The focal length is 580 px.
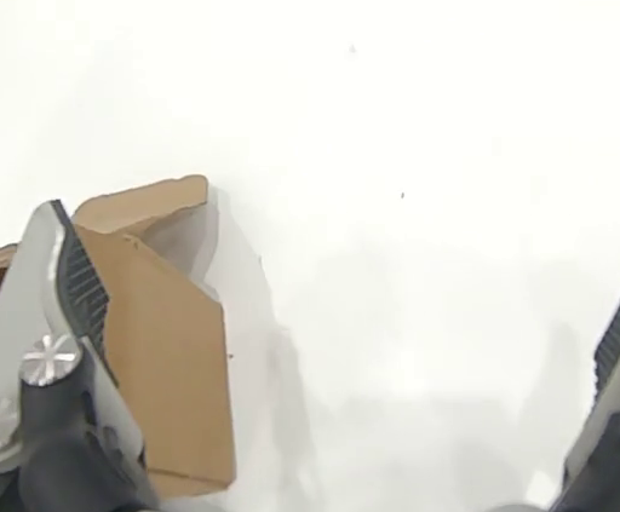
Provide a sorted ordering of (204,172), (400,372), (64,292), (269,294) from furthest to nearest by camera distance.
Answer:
(204,172) > (269,294) > (400,372) > (64,292)

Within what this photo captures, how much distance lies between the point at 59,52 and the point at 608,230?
0.364 meters

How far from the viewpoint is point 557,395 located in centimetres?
23.2

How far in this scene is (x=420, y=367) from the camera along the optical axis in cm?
25.0

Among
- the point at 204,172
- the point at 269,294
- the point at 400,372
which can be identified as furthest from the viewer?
the point at 204,172

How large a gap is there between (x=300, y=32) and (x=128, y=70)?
0.116 metres

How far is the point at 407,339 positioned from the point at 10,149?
275mm

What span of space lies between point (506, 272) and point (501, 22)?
0.505 ft

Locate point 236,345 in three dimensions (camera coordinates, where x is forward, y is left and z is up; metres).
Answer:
(0.274, 0.031, -0.040)

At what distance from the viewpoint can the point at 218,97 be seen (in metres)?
0.342

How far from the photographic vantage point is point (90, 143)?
1.151 ft

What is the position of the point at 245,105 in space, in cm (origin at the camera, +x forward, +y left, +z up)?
(33.4, 3.5, 8.8)

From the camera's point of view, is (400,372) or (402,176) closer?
(400,372)

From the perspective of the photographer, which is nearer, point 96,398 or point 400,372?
point 96,398

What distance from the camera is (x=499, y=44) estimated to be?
308 millimetres

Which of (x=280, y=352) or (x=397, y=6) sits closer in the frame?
(x=280, y=352)

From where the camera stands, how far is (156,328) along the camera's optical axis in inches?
8.61

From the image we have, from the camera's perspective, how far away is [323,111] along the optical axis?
31.8cm

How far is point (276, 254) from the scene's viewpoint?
0.944 ft

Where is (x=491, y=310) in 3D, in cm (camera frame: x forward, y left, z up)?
(25.2, -7.9, -2.3)

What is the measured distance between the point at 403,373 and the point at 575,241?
9.6 centimetres

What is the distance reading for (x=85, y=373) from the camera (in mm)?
83

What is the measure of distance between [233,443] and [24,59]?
0.312 metres
